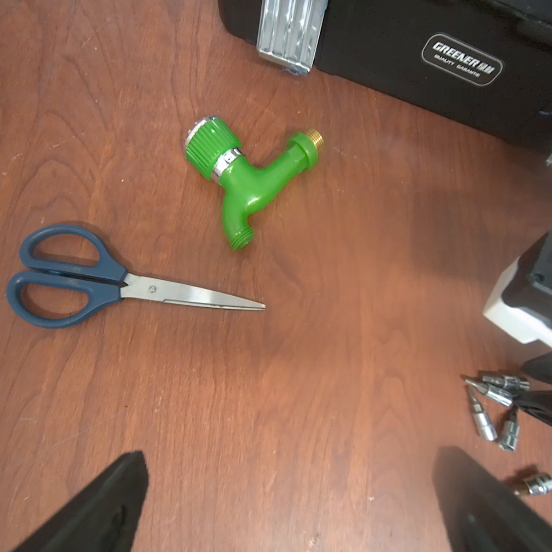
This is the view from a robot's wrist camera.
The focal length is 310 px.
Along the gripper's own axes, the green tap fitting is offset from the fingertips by 3.0 cm left, 4.6 cm up and 16.7 cm forward.
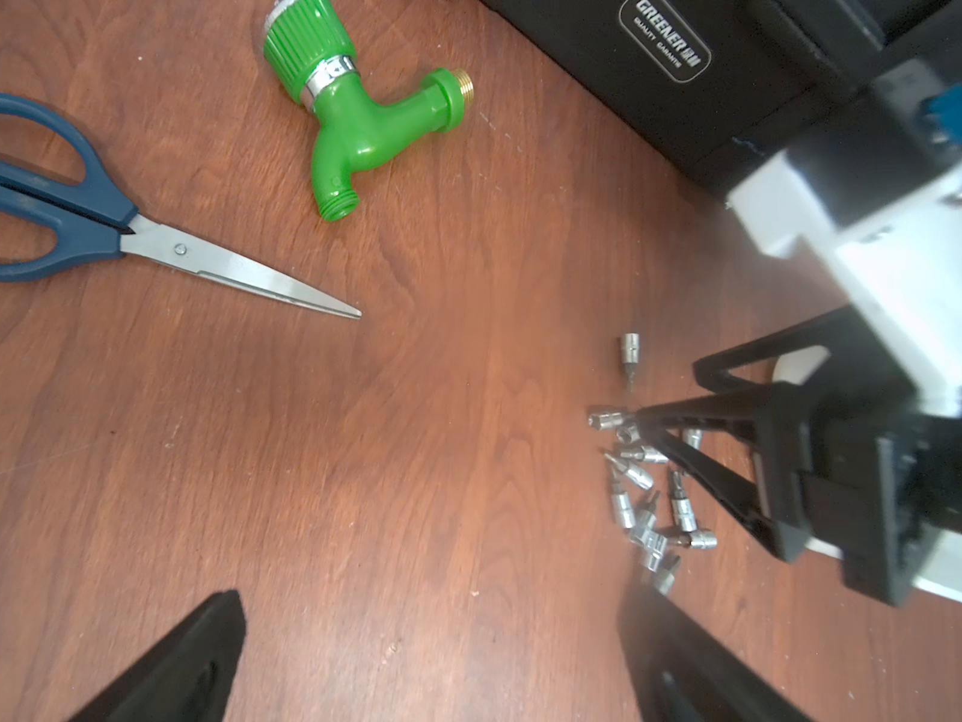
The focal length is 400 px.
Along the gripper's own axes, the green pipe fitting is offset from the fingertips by 3.3 cm left, 9.7 cm up and 15.5 cm forward.
